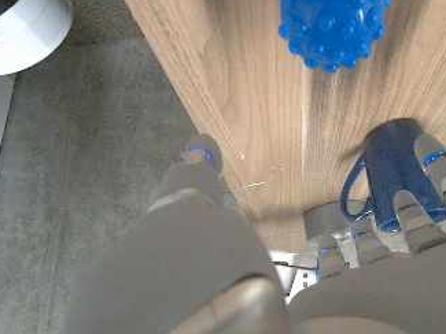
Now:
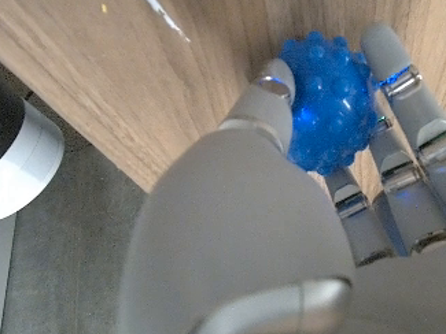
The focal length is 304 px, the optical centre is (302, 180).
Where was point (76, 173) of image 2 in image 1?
[76, 68]
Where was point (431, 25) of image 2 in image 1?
out of view
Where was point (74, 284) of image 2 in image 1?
[64, 175]
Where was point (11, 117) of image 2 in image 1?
out of view
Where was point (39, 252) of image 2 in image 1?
[31, 138]
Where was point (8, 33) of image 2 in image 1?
out of view
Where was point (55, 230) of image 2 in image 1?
[50, 120]
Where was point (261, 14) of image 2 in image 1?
out of view
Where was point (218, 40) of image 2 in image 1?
out of view
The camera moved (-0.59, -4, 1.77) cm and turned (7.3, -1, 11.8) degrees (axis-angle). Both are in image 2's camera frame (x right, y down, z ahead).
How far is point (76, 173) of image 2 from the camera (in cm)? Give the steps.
Same point in image 1: (76, 68)
Lens distortion: small, but non-square pixels can throw off triangulation
Estimated depth ≈ 123.0 cm
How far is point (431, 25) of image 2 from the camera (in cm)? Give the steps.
Same point in image 1: out of view, so can't triangulate
Estimated depth ≈ 17.5 cm
